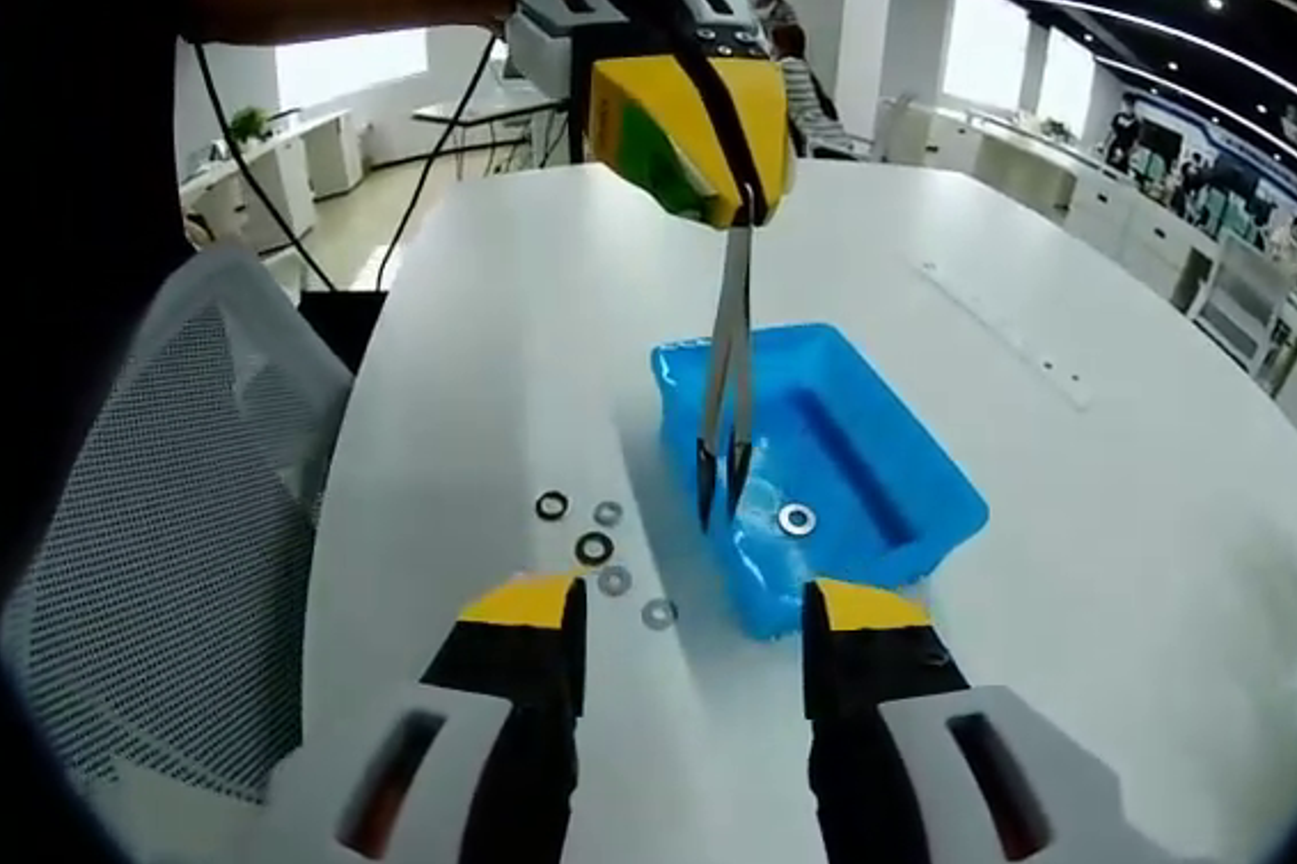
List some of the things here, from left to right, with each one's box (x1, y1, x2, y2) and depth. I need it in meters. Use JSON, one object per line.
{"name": "white cabinet", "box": [302, 112, 364, 199], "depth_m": 2.788}
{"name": "black rubber ring", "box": [575, 532, 614, 568], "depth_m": 0.227}
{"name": "metal washer", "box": [596, 564, 632, 598], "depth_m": 0.215}
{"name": "metal washer", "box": [642, 598, 678, 630], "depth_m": 0.203}
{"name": "blue plastic tray", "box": [651, 325, 988, 639], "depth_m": 0.297}
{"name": "metal washer", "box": [777, 502, 818, 539], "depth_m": 0.248}
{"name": "white cabinet", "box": [923, 117, 985, 174], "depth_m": 2.696}

